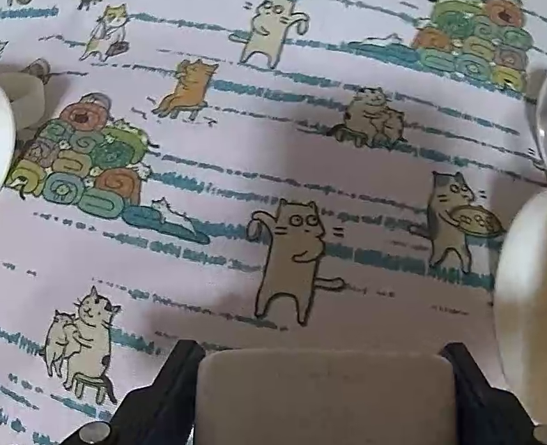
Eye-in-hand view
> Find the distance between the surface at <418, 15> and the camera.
214 mm.
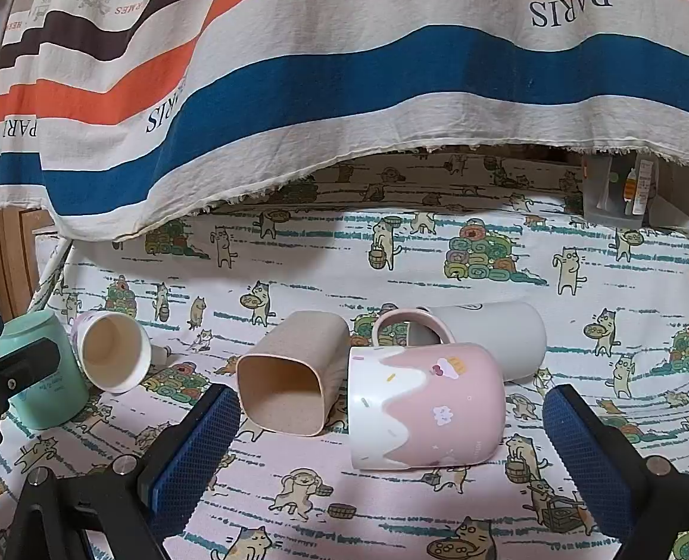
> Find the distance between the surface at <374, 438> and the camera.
191 mm.
